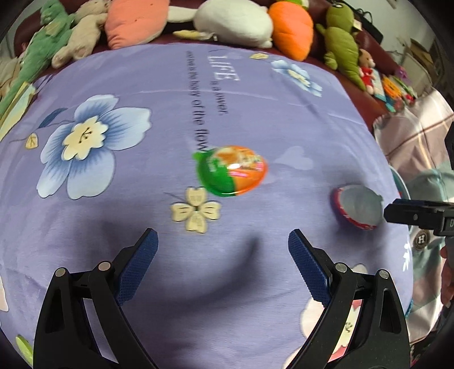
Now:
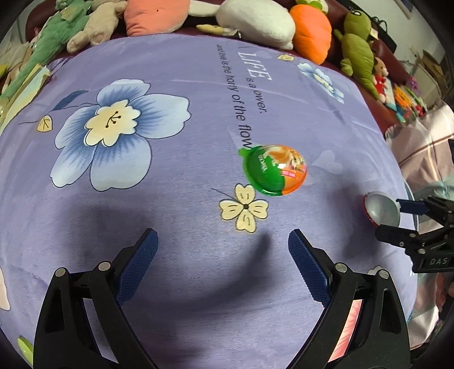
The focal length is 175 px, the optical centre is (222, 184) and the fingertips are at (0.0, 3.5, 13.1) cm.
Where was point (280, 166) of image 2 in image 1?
[231, 167]
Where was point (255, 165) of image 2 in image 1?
[205, 167]
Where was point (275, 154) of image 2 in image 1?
[224, 155]
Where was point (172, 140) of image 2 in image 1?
[134, 150]
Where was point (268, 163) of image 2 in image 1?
[217, 165]
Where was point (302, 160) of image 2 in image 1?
[257, 158]
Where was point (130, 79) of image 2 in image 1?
[103, 94]
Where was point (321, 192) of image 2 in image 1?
[284, 190]
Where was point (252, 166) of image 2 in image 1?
[204, 169]
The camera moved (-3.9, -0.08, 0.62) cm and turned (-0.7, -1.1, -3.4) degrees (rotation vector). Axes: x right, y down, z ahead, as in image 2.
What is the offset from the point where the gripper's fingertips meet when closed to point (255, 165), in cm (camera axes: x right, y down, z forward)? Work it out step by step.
Same point in image 1: (205, 167)
Lens distortion: small
With the camera's turn undone = (205, 167) rotated by (0.7, 1.1, 3.4) degrees = (209, 164)
Disparity in x = 209 - 255 = -46 px
Pixels from centre = 209 - 222 = -13 px
Depth = (focal length * move right - pixels from centre * move ahead) / disparity = (175 * (-3.9) - (-13) * 0.62) / (-46) = (-682.5 - (-8.06)) / (-46) = -674.44 / (-46) = 14.7 cm
Right of the camera = (x - centre x) * depth / focal length = (255 - 222) * 14.7 / 175 = 2.8 cm
Down from the camera = (y - centre y) * depth / focal length = (165 - 184) * 14.7 / 175 = -1.6 cm
Offset = (right, down, depth) - fingertips = (2.8, -1.6, 14.7) - (0.0, 3.5, 13.1) = (2.8, -5.1, 1.6) cm
Between the fingers? no
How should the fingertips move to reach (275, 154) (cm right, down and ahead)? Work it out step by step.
Same point in image 1: (224, 155)
Lens distortion: small
With the camera's turn undone = (224, 155) rotated by (0.7, 1.1, 3.4) degrees = (229, 153)
Disparity in x = 229 - 275 = -46 px
Pixels from centre = 229 - 222 = 7 px
Depth = (focal length * move right - pixels from centre * move ahead) / disparity = (175 * (-3.9) - 7 * 0.62) / (-46) = (-682.5 - 4.34) / (-46) = -686.84 / (-46) = 14.9 cm
Right of the camera: about 4.8 cm
Down from the camera: about -2.7 cm
Offset = (right, down, depth) - fingertips = (4.8, -2.7, 14.9) - (0.0, 3.5, 13.1) = (4.8, -6.2, 1.8) cm
Between the fingers? no
